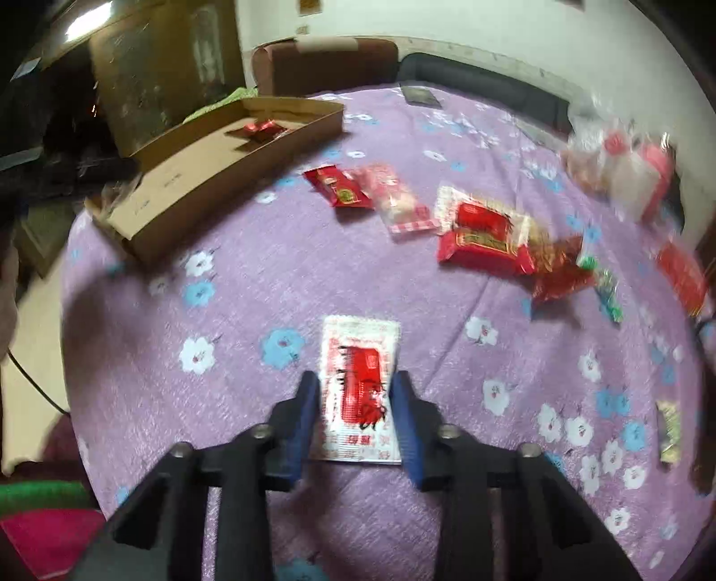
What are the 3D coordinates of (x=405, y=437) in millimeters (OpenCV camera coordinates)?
(18, 46, 90)

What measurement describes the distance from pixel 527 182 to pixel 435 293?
0.227 m

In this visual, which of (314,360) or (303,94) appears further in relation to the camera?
(303,94)

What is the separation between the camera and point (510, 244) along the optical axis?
0.553 ft

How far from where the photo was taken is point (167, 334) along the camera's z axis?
0.458 feet

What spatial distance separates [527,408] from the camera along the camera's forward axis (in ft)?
0.389

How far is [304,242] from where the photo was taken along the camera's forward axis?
185 millimetres

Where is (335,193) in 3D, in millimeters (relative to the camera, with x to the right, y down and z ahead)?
(-14, -87, 197)

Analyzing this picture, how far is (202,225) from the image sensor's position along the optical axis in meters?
0.195

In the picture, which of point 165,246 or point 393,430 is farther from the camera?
point 165,246

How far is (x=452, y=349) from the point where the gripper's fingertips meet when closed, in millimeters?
55

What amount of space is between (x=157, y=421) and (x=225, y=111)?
44.1 centimetres

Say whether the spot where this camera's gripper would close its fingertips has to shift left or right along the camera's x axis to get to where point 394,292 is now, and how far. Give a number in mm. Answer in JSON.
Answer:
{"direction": "right", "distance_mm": 23}

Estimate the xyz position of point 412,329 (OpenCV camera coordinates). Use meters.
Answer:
(0.032, 0.011, 0.147)

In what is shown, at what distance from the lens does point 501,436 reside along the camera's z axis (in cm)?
11.1

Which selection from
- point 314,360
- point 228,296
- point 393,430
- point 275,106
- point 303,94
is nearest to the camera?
point 393,430

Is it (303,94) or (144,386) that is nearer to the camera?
(144,386)

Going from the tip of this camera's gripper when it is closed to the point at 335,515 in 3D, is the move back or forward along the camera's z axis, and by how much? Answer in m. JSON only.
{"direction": "back", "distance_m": 0.037}

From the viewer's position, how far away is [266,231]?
19.3cm

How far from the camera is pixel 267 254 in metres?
0.178

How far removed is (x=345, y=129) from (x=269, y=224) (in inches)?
8.88

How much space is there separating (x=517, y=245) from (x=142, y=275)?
0.283 metres

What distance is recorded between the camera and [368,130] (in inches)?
12.55

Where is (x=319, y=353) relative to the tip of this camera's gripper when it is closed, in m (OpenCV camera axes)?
(-0.019, -0.014, 0.008)

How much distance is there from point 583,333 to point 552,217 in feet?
0.455

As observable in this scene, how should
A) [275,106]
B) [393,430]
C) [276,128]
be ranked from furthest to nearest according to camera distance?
[275,106]
[276,128]
[393,430]

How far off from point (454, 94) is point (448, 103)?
5.88 inches
